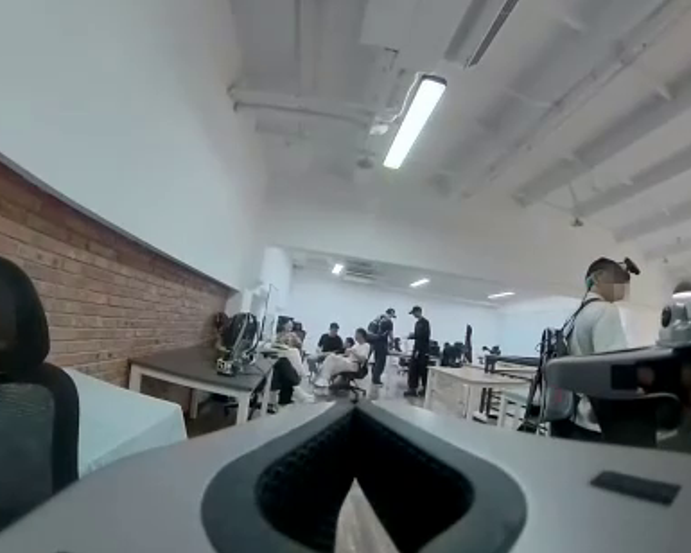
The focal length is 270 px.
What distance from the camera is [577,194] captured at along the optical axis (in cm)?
327.5

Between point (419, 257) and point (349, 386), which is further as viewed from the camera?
point (349, 386)

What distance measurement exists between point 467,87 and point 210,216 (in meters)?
2.494

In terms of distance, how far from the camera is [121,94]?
0.768 meters

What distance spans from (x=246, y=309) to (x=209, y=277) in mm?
1124

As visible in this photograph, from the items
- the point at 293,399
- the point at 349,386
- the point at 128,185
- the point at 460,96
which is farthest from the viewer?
the point at 349,386

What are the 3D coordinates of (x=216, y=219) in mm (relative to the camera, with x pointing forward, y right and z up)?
(2090, -1066, 464)

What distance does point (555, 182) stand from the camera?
9.977 ft

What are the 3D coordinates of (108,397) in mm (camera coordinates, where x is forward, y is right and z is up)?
(750, -850, -441)

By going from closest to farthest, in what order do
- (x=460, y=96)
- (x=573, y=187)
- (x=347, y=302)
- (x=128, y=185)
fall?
(x=128, y=185) < (x=460, y=96) < (x=573, y=187) < (x=347, y=302)

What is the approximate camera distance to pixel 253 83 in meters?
2.005

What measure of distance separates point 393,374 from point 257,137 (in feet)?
16.244

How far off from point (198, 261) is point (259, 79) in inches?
63.90

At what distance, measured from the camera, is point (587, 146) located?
2397mm

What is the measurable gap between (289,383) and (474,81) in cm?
334.7

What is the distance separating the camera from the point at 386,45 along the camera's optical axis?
1.247 metres

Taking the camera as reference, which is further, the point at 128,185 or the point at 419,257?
the point at 419,257

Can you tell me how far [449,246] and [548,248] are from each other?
1.881 meters

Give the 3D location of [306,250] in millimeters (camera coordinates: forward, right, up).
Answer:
(3429, -505, 333)

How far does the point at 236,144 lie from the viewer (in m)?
2.121

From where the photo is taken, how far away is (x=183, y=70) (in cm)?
110.7

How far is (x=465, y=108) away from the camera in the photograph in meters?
2.286

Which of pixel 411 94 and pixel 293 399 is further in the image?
pixel 293 399
